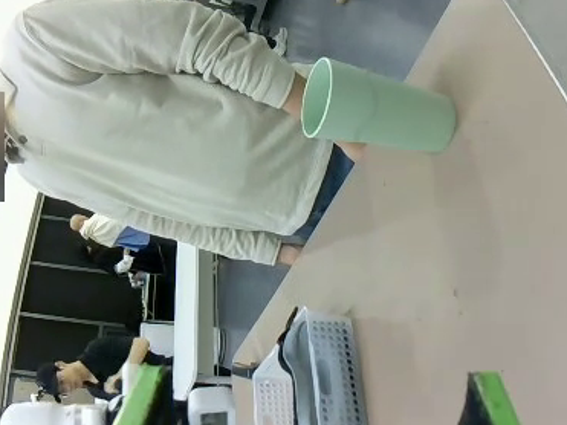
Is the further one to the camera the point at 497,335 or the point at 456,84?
the point at 456,84

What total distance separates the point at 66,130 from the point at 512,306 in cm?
75.0

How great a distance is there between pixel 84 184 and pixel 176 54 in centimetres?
31.1

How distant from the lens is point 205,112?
924 mm

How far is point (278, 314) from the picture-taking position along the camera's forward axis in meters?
1.12

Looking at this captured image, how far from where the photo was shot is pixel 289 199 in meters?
1.01

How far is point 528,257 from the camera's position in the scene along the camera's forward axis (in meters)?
0.46

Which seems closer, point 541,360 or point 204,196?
point 541,360

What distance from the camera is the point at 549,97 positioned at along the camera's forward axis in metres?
0.45

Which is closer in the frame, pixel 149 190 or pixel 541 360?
pixel 541 360

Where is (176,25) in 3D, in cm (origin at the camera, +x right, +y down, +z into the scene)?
(-17.0, -29.7, 83.2)

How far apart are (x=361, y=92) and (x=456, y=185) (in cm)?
14.7

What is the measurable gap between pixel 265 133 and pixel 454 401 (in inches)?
22.83

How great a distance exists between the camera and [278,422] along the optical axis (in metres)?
0.93

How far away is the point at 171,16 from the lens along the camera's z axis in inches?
32.81

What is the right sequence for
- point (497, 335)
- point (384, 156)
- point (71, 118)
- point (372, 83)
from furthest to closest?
point (71, 118)
point (384, 156)
point (372, 83)
point (497, 335)

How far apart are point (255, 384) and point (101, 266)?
5.90 meters

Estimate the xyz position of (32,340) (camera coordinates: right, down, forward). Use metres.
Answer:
(-3.010, 1.533, 6.054)

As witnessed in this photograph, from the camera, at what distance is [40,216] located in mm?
6232

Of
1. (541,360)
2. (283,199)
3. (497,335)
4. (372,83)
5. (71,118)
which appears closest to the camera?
(541,360)

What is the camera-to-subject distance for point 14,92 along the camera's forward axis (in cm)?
87.2

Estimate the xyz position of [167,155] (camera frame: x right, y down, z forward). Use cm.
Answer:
(-20.0, -9.8, 93.2)

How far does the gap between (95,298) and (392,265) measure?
6250 mm
